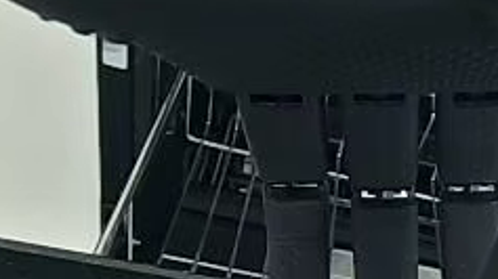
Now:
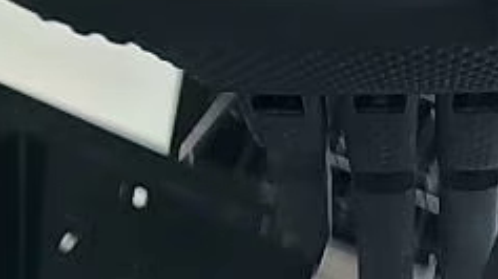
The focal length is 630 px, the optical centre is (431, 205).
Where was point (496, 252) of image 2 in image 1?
on the gripper
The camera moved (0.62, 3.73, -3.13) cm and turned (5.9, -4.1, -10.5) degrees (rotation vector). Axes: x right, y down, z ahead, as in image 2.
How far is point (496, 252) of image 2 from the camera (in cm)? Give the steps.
Same point in image 1: it moves with the camera, so can't triangulate
Depth ≈ 6.8 cm
